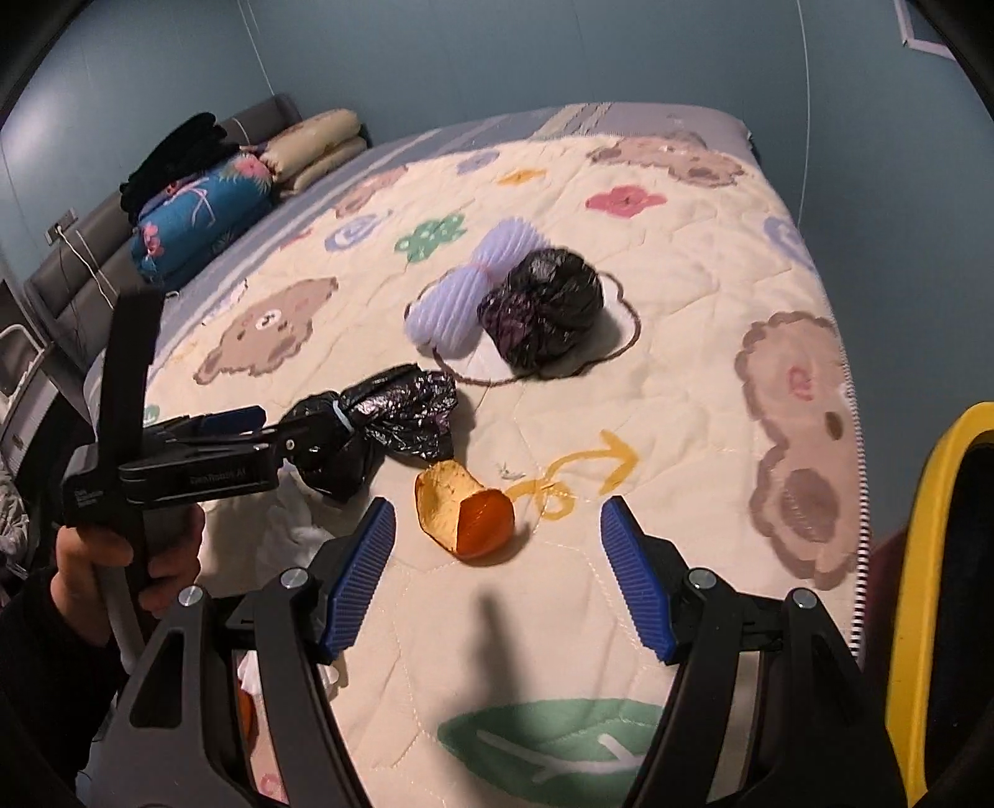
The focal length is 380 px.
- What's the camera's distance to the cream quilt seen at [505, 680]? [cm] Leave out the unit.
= 12.7
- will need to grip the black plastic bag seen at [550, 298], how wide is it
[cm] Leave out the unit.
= 7.6
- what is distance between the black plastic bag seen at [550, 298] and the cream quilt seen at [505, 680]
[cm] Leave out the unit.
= 19.5
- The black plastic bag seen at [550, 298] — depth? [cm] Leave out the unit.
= 21.1
